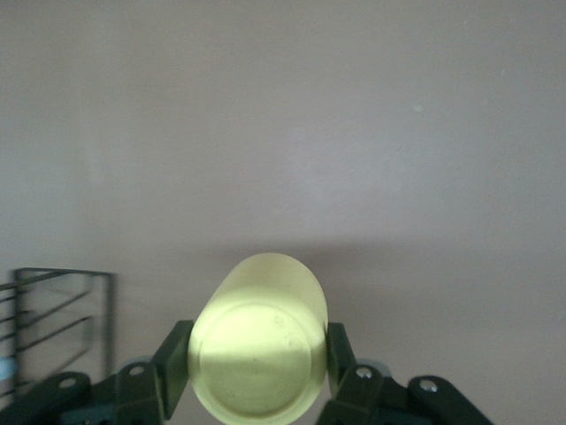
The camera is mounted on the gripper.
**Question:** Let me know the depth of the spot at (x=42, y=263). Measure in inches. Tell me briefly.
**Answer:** In this image, the depth of the spot at (x=42, y=263) is roughly 16.7 inches.

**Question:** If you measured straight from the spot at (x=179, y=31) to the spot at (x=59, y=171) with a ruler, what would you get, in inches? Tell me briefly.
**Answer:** Going straight from the spot at (x=179, y=31) to the spot at (x=59, y=171) covers 8.8 inches.

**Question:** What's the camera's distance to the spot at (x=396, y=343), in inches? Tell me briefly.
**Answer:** The spot at (x=396, y=343) appears at a camera distance of 14.6 inches.

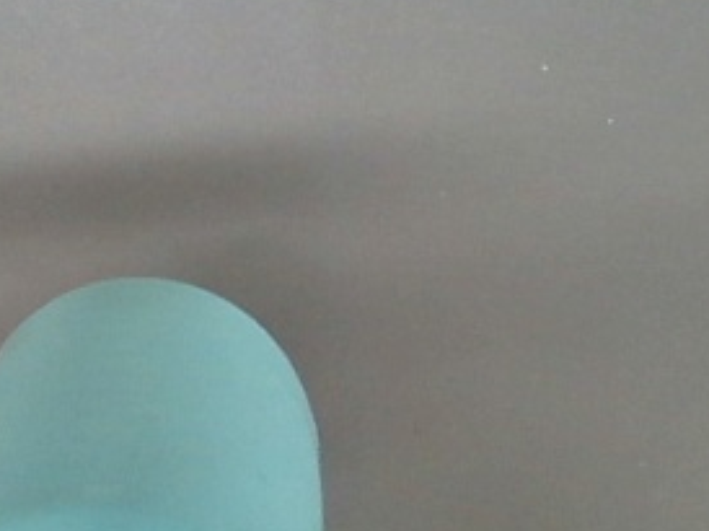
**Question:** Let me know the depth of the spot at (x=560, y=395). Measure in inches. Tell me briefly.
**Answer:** In this image, the depth of the spot at (x=560, y=395) is roughly 16.2 inches.

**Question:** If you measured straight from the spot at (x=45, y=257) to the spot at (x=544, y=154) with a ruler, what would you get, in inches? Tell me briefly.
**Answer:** Going straight from the spot at (x=45, y=257) to the spot at (x=544, y=154) covers 7.4 inches.

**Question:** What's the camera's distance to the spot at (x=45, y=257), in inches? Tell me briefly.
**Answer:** The spot at (x=45, y=257) appears at a camera distance of 14.2 inches.

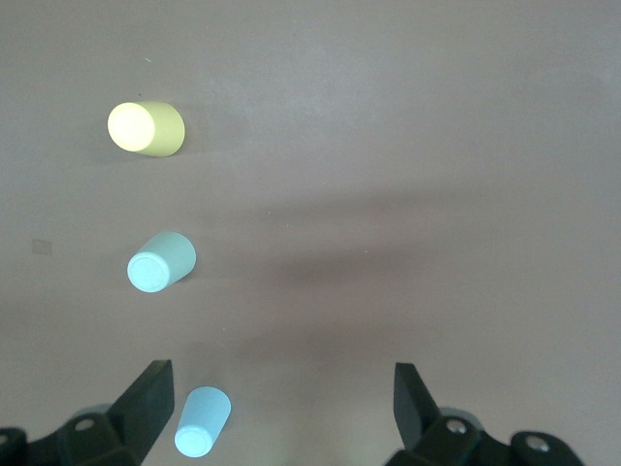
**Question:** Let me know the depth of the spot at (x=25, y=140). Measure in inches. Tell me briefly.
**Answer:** In this image, the depth of the spot at (x=25, y=140) is roughly 20.9 inches.

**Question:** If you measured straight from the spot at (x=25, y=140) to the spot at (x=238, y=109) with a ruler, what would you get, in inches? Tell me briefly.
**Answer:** Going straight from the spot at (x=25, y=140) to the spot at (x=238, y=109) covers 12.2 inches.

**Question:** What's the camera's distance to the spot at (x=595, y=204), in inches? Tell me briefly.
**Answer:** The spot at (x=595, y=204) appears at a camera distance of 21.2 inches.

